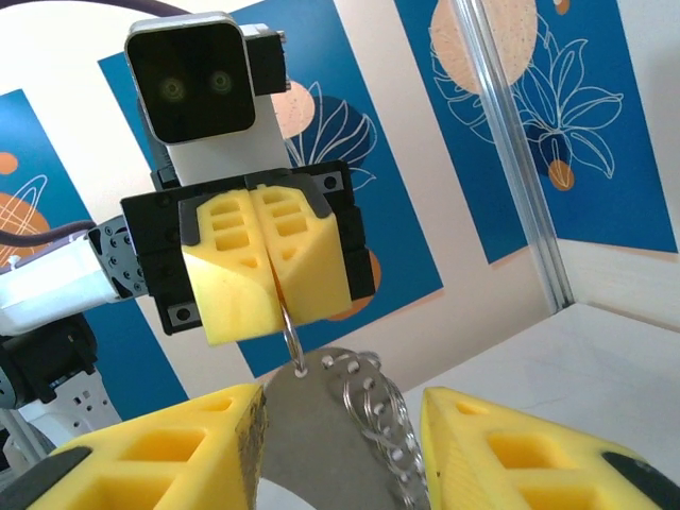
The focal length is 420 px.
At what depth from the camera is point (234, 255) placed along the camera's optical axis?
12.2cm

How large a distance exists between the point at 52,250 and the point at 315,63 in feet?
1.854

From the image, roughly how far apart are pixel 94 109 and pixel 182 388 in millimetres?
504

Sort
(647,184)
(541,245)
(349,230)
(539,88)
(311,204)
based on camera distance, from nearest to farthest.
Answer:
1. (311,204)
2. (349,230)
3. (647,184)
4. (539,88)
5. (541,245)

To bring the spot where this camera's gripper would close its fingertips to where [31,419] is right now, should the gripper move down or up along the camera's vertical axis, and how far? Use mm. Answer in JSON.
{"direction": "down", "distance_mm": 127}

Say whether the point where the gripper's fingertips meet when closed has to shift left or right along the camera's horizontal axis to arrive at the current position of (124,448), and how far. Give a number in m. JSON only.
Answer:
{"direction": "left", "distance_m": 0.035}

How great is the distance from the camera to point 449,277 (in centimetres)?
84.5

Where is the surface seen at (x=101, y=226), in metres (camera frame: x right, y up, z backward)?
(-0.164, 0.020, -0.289)

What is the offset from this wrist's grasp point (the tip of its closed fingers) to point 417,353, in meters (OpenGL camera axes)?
(0.159, -0.166, -0.753)

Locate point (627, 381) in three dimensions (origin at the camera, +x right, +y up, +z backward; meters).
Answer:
(0.410, -0.180, -0.585)

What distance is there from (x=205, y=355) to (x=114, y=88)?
48.2cm

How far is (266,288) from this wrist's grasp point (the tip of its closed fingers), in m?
0.036

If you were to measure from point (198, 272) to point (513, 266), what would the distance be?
855 millimetres

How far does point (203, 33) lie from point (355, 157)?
64.3cm

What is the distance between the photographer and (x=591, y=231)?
0.746 m

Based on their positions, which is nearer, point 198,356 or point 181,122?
point 181,122

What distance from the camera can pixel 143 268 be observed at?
6.88 inches

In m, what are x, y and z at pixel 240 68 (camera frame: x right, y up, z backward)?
(-0.038, 0.072, -0.161)

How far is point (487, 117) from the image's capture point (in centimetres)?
81.8

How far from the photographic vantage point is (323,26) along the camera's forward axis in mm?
742

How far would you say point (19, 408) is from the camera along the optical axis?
399mm

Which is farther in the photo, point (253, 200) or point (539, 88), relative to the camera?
point (539, 88)

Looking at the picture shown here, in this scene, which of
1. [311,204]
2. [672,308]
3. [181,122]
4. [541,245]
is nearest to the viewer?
[311,204]

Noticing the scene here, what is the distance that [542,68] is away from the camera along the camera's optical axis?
693 mm

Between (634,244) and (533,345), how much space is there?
237mm

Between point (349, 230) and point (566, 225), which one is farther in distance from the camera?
point (566, 225)

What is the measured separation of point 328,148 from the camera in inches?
30.26
